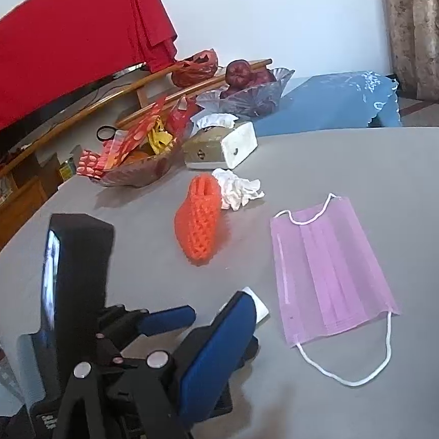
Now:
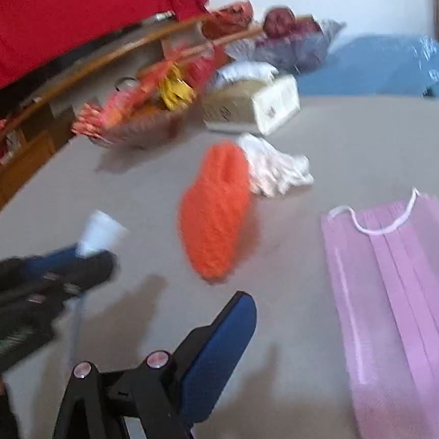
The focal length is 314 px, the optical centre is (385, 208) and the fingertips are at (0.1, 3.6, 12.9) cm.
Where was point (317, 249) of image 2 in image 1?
[267, 237]
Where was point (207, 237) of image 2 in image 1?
[195, 232]
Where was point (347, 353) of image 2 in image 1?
[279, 289]
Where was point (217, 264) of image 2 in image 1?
[202, 250]
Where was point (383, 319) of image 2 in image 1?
[303, 270]
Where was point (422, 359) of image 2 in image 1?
[325, 289]
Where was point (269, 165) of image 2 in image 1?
[234, 187]
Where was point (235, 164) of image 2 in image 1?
[211, 186]
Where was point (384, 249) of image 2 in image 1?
[308, 232]
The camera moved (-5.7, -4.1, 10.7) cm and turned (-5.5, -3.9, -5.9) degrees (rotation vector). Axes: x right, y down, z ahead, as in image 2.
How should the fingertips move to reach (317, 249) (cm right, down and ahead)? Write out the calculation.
In image 1: (267, 237)
Lens distortion: small
Corrected for the turn = (267, 237) rotated by (5.5, 3.9, 5.9) degrees = (290, 196)
Disparity in y = 196 - 249 = -53 px
Pixels from centre = 196 - 208 = -12 px
Depth = (focal length * move down - pixels from centre * move ahead) / disparity = (314 * (-4.1) - (-12) * 10.7) / (-53) = (-1287.4 - (-128.4)) / (-53) = -1159 / (-53) = 21.9 cm
Right of the camera = (x - centre x) * depth / focal length = (317 - 385) * 21.9 / 314 = -4.7 cm
Down from the camera = (y - centre y) * depth / focal length = (249 - 208) * 21.9 / 314 = 2.9 cm
Offset = (right, down, depth) - fingertips = (-4.7, 2.9, 21.9) - (0.1, 3.6, 12.9) = (-4.8, -0.7, 9.0) cm
If I closed now, would that point be between the fingertips? no
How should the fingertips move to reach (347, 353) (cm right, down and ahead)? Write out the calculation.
In image 1: (279, 289)
Lens distortion: large, but it has little effect on this depth
Corrected for the turn = (279, 289) rotated by (5.5, 3.9, 5.9) degrees = (298, 247)
Disparity in y = 247 - 353 = -106 px
Pixels from centre = 247 - 208 = 39 px
Depth = (focal length * move down - pixels from centre * move ahead) / disparity = (314 * (-4.1) - 39 * 10.7) / (-106) = (-1287.4 - 417.3) / (-106) = -1704.7 / (-106) = 16.1 cm
Right of the camera: about -2.1 cm
Down from the camera: about 8.1 cm
Offset = (right, down, depth) - fingertips = (-2.1, 8.1, 16.1) - (0.1, 3.6, 12.9) = (-2.2, 4.5, 3.2) cm
If I closed now, would that point be between the fingertips? no
